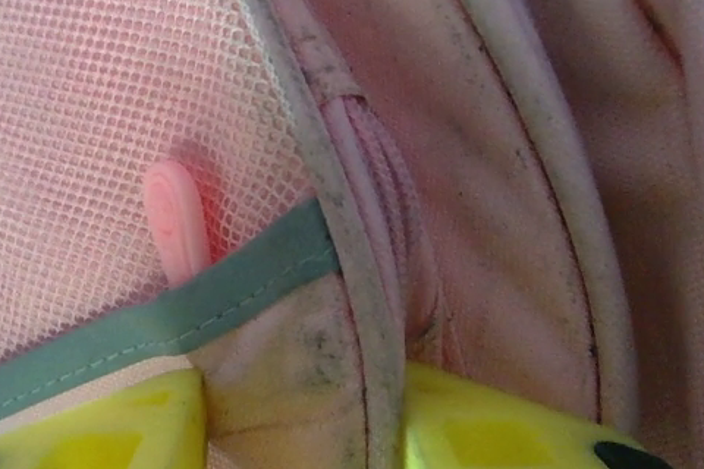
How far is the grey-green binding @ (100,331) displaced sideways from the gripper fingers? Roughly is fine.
left 30 millimeters
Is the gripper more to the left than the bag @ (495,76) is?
yes
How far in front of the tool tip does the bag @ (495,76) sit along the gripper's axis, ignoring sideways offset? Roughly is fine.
about 22 millimeters
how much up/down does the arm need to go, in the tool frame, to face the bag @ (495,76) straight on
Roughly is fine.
up 46 millimeters
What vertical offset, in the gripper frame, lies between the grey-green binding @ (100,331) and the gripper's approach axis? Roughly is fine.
up 10 millimeters
